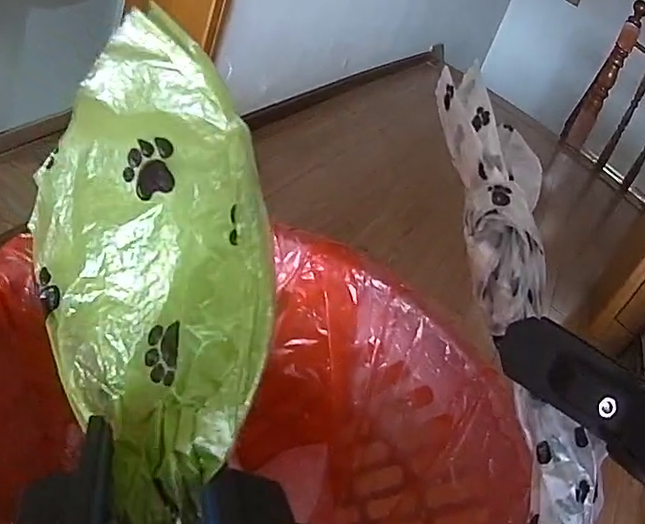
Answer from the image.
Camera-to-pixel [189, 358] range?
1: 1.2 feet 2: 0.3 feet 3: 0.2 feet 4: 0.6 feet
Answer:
2
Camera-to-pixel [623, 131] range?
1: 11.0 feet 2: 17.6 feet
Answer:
1
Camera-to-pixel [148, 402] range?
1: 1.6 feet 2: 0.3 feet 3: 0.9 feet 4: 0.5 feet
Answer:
2
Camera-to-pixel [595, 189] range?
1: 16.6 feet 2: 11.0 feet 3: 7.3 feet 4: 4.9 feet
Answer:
2
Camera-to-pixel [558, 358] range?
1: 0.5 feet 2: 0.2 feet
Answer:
1
